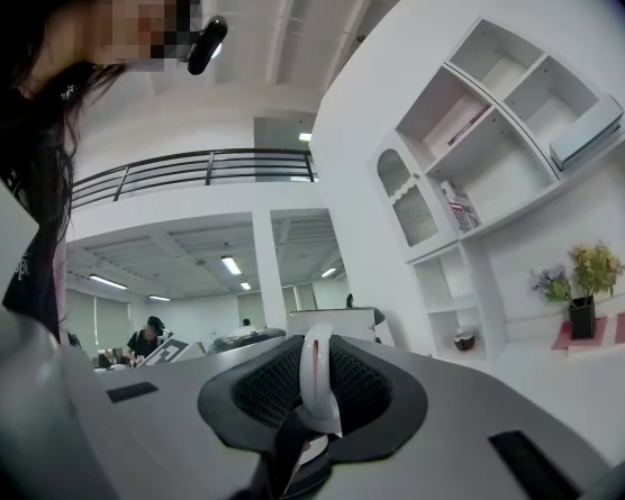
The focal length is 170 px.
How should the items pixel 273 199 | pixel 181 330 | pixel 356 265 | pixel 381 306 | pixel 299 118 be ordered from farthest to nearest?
pixel 181 330 > pixel 299 118 > pixel 273 199 > pixel 356 265 > pixel 381 306

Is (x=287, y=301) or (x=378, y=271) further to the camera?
(x=287, y=301)

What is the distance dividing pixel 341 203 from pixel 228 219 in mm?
1375

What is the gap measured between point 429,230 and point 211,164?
113.28 inches

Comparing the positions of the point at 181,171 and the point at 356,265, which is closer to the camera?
the point at 356,265

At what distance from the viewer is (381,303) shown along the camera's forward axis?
4.519 feet

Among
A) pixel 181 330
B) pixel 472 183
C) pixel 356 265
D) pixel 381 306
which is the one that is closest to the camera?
pixel 472 183

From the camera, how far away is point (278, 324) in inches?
61.55

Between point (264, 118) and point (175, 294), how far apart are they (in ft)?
20.091

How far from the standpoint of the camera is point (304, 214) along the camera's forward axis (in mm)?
2261

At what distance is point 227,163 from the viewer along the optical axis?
2.380m

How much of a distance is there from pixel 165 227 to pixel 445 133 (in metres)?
2.839

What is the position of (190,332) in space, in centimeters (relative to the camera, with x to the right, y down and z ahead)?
(-455.5, 301.2, 524.4)

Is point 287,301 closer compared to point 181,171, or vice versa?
point 181,171

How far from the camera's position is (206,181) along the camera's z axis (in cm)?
213.6

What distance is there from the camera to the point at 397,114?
0.915m

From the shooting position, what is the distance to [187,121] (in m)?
2.714

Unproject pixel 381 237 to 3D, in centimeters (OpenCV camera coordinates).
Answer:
(55.9, -10.1, 131.0)

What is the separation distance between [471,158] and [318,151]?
224.6 centimetres

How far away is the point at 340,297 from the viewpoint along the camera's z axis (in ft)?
19.710

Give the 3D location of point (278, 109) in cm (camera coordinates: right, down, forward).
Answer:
(-78.7, -306.3, 307.8)

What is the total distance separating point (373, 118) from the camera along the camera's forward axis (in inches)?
45.31

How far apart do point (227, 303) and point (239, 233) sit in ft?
14.698
